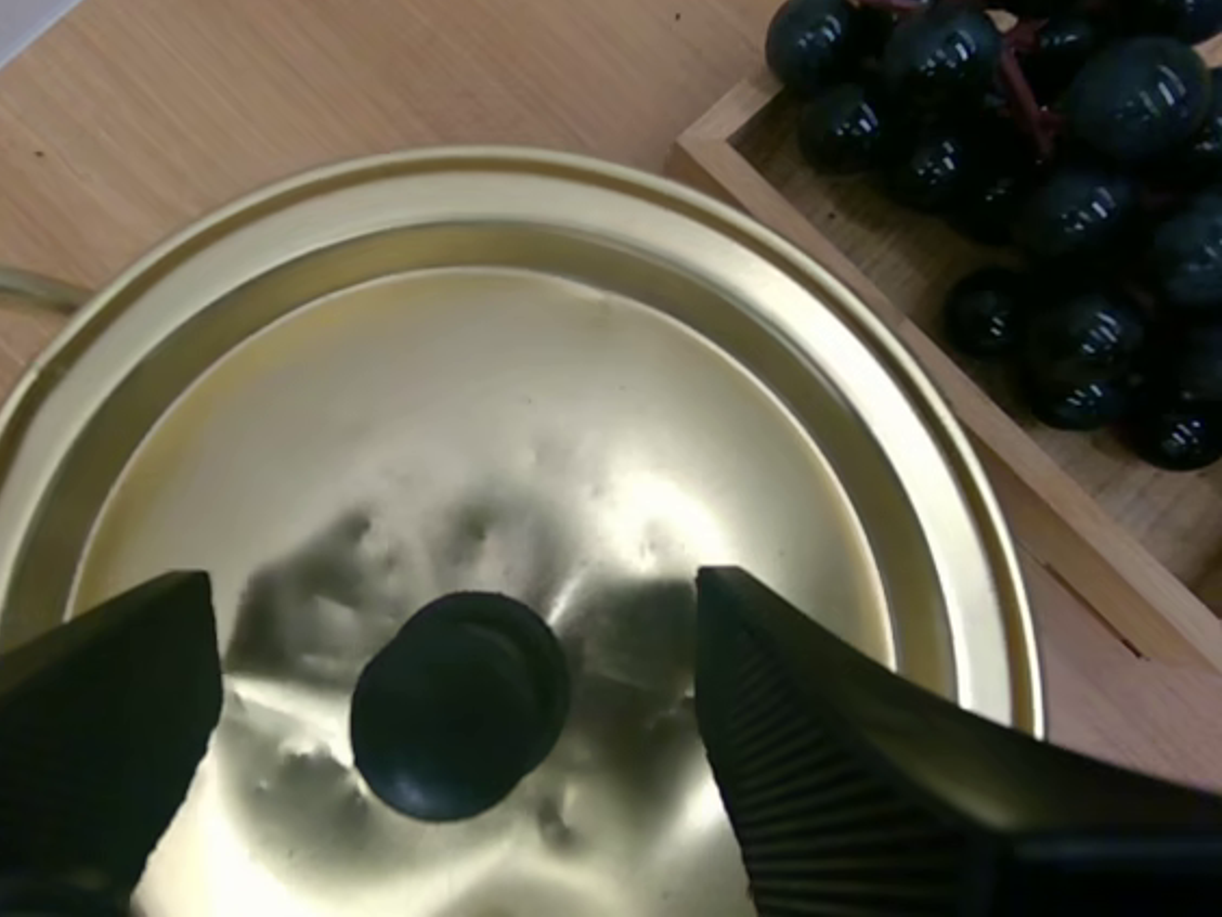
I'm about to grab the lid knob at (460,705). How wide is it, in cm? Just about 2.4 cm.
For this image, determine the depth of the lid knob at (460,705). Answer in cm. Somewhere near 10.3 cm.
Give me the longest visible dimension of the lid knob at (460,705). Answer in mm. 34 mm end to end.
